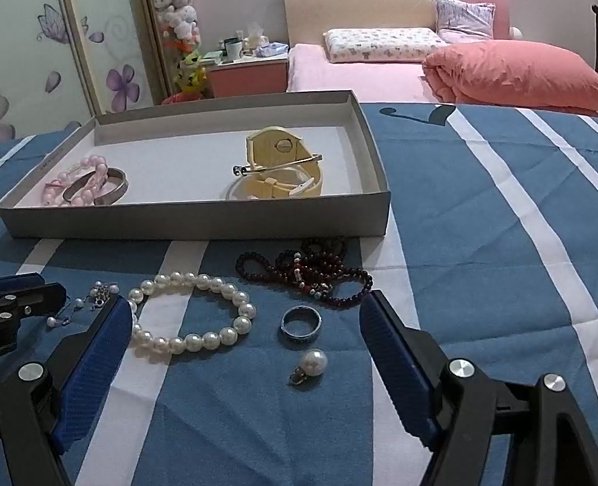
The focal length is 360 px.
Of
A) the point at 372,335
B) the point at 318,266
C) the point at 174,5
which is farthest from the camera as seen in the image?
the point at 174,5

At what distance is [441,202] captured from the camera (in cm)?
26.3

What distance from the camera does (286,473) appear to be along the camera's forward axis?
129 mm

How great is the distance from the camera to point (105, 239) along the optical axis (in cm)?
24.9

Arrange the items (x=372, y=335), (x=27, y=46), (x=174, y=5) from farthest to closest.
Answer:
(x=174, y=5) → (x=27, y=46) → (x=372, y=335)

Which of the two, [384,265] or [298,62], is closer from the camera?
[384,265]

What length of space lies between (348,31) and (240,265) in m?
1.995

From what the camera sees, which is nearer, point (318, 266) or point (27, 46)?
point (318, 266)

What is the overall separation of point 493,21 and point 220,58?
5.794ft

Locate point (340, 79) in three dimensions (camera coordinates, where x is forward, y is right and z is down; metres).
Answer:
(1.414, 0.194, -0.691)

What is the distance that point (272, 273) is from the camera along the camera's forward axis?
0.707ft

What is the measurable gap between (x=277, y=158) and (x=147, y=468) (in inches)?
9.58

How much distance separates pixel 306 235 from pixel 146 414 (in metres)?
0.147

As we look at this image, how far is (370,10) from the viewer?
1763mm

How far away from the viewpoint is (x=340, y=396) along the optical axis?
157mm

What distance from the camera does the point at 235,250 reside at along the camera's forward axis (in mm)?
236

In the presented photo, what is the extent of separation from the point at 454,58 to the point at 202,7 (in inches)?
63.61

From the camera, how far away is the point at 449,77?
1.131m

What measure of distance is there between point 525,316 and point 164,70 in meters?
2.473

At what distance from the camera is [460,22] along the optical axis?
1.664 metres

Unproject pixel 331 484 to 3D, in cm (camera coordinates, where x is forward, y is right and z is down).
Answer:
(12.4, 1.7, 10.1)

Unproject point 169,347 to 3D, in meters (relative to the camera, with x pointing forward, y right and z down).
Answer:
(0.174, -0.066, 0.057)

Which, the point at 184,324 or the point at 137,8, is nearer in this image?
the point at 184,324
